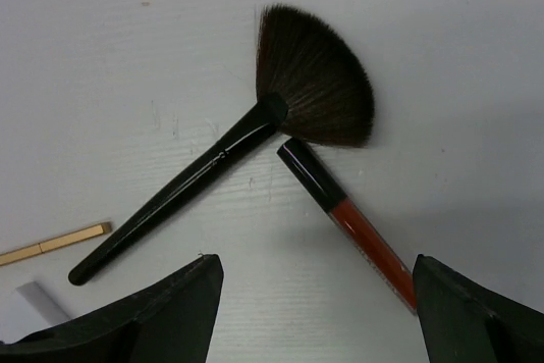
**Would moving the fan brush at column 228, row 159 a bit to the right, as the camera sees it, bring it sideways closer to the red tube at column 351, row 227? Format: JSON**
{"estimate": "yes"}

**To help someone find the red tube at column 351, row 227, should I tell them to look left of the fan brush at column 228, row 159 in the image? Format: JSON**
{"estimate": "no"}

